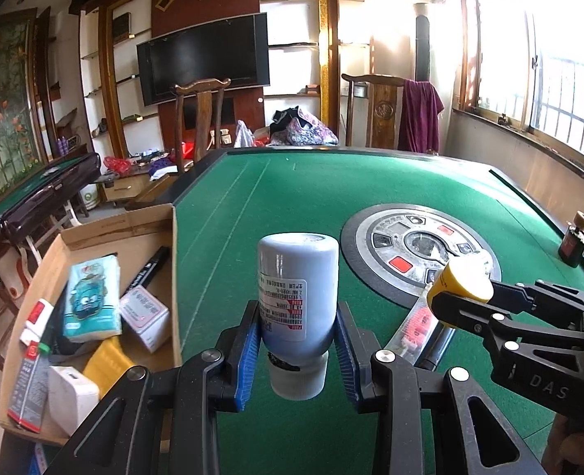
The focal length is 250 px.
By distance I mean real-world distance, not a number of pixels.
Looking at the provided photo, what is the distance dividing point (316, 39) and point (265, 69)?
1.701 ft

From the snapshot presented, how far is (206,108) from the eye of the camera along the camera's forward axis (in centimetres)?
95.5

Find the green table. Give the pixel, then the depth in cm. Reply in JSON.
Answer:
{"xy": [299, 198], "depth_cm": 41.4}

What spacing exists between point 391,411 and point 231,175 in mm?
526

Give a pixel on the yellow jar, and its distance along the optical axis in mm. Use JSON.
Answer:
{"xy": [462, 283], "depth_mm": 126}

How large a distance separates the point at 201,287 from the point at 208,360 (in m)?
0.197

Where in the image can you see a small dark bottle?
[573,244]

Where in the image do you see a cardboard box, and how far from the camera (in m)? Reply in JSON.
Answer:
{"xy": [135, 227], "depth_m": 0.313}

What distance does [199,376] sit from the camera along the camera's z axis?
0.065 metres

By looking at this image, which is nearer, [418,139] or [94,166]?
[418,139]

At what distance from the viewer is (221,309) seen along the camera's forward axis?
0.232m

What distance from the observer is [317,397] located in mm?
158

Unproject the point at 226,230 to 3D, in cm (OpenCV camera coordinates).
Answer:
(-9.1, -1.0, 34.5)

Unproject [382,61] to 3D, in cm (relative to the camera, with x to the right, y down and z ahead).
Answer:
(71.4, -143.5, 159.3)

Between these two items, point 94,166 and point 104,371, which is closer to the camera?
point 104,371

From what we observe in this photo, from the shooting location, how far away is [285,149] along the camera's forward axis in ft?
2.124

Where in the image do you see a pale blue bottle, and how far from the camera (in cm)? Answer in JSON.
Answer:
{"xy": [297, 293], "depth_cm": 9.3}

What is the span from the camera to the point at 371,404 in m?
0.062

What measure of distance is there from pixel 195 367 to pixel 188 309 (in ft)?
0.595

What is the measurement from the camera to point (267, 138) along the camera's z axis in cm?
191.5

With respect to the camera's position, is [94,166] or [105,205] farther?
[105,205]

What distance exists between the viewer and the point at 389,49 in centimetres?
153.2
